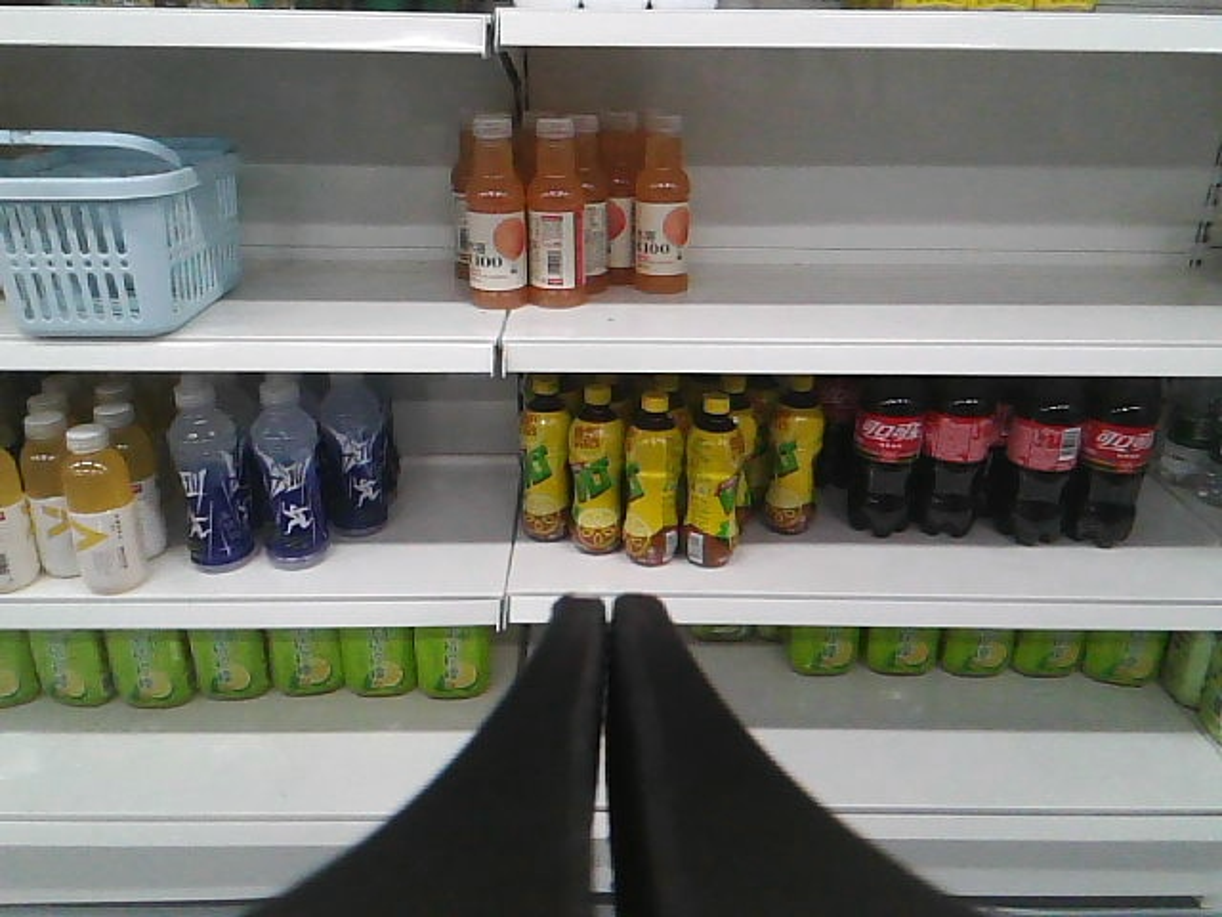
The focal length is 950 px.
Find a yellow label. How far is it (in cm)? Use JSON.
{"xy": [715, 453], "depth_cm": 104.8}
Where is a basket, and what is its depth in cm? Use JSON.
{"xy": [121, 237], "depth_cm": 86.7}
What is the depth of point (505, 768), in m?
0.08
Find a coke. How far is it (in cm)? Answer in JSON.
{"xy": [1121, 405], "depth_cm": 109.7}
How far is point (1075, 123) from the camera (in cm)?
118.9
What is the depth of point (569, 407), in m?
1.10
